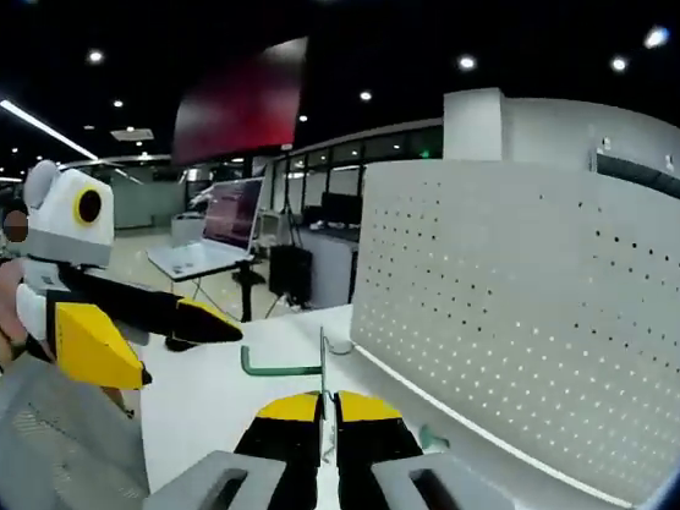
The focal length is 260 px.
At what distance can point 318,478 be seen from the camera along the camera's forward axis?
0.21 metres

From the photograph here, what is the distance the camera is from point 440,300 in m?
0.35

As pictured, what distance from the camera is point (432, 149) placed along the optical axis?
3.48 meters

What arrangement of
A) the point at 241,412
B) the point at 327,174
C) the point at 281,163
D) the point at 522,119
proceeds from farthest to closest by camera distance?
the point at 281,163
the point at 327,174
the point at 522,119
the point at 241,412

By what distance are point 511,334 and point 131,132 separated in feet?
19.20

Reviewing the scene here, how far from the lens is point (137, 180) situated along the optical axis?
452.5 cm

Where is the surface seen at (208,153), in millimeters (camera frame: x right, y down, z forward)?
(-407, -327, 693)

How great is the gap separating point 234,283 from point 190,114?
270.3 centimetres

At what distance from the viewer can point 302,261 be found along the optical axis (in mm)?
2678

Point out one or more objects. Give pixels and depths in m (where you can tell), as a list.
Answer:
- screen (232, 214): 0.800 m
- mounting plate (544, 324): 0.224 m
- green hook assembly (283, 371)
- mesh chair (31, 459)

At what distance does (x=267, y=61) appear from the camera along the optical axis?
1.842 feet

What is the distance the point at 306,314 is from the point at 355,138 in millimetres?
4718

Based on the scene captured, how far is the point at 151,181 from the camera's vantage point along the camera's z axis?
15.479ft

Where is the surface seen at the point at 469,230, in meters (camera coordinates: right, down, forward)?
(0.172, -0.035, 0.314)

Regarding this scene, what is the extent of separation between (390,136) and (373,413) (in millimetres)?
4617

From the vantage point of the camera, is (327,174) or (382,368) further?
(327,174)

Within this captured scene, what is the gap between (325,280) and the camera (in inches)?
102.71

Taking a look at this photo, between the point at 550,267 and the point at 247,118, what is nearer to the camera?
the point at 550,267
